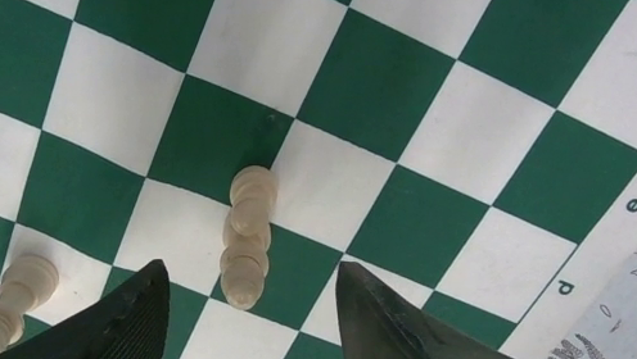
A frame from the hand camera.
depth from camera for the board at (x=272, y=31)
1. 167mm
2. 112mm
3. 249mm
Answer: 1
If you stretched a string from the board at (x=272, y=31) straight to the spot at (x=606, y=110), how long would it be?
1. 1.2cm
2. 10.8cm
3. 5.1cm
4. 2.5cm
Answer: 2
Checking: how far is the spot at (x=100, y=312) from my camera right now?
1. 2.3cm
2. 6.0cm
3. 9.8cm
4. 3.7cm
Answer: 3
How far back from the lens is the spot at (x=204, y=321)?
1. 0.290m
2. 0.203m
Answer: 2
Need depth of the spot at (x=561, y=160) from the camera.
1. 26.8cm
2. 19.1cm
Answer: 2
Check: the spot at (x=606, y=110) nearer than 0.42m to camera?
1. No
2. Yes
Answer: 2
